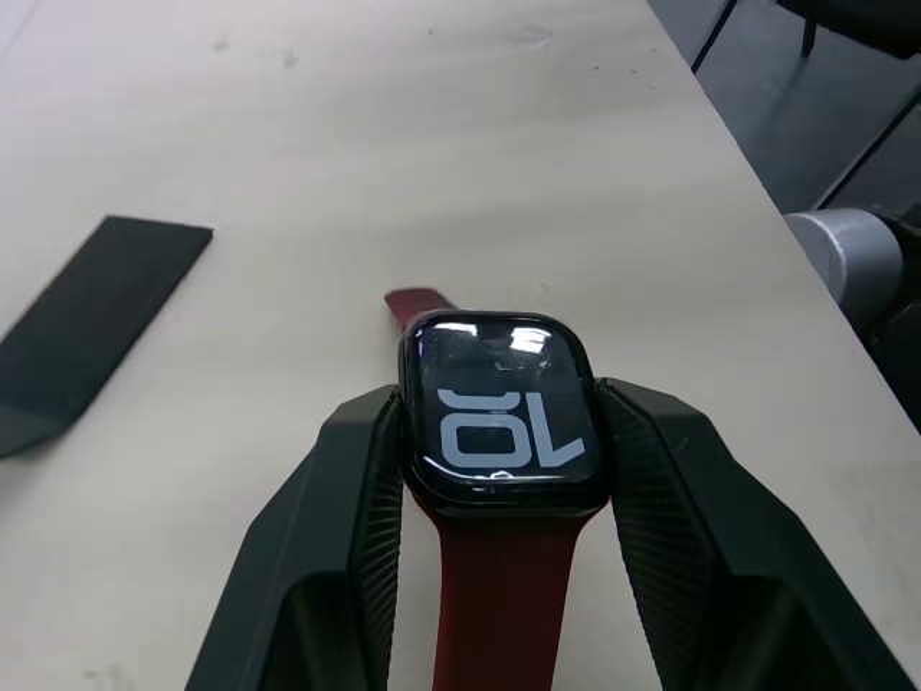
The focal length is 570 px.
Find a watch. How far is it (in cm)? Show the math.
Pixel: (504, 461)
Opposite edges: (419, 502), (608, 496)
Size in pixels = √((608 - 419)² + (502 - 496)²) = 189 px
Real size ≈ 2.9 cm
Depth = focal length × real size / size in pixels = 570 × 2.9 / 189 = 8.7 cm
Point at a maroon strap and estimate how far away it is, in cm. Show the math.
Pixel: (407, 303)
Opposite edges: (391, 312), (439, 292)
Size in pixels = √((439 - 391)² + (312 - 292)²) = 52 px
Real size ≈ 1.9 cm
Depth = focal length × real size / size in pixels = 570 × 1.9 / 52 = 20.8 cm
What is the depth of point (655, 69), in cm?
26.7
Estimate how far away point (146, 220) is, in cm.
24.7
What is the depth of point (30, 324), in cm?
22.2
